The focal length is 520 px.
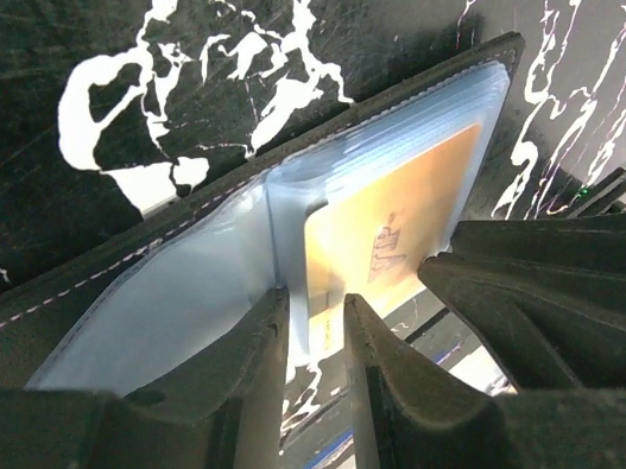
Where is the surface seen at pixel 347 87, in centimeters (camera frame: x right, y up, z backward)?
(0.8, 3.3, -11.6)

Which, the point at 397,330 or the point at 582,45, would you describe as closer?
the point at 582,45

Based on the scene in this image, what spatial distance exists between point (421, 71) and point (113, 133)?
0.079 meters

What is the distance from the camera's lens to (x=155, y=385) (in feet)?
0.266

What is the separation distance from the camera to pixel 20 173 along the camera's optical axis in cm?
7.9

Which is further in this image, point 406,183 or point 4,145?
point 406,183

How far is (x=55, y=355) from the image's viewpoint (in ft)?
0.338

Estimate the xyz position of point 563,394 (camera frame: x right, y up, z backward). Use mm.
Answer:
(16, -11, -33)

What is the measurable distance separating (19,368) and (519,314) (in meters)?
0.133

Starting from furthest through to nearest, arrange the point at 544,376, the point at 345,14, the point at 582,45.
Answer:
the point at 582,45, the point at 544,376, the point at 345,14

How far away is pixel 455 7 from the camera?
0.123 m

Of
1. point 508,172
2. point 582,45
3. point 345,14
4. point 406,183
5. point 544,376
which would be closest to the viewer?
point 345,14

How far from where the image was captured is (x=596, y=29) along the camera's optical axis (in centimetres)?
18.3

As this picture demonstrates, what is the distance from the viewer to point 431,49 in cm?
12.7

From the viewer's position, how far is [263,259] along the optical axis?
128 millimetres

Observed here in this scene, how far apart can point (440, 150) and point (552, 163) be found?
142 mm

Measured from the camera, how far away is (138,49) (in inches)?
3.10

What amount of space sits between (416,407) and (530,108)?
0.156m

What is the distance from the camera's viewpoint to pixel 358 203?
5.00 inches

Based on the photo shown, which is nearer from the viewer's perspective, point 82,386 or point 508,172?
point 82,386

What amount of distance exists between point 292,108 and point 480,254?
0.307 feet

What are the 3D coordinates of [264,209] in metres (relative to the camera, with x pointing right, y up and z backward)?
(-0.011, 0.006, -0.117)
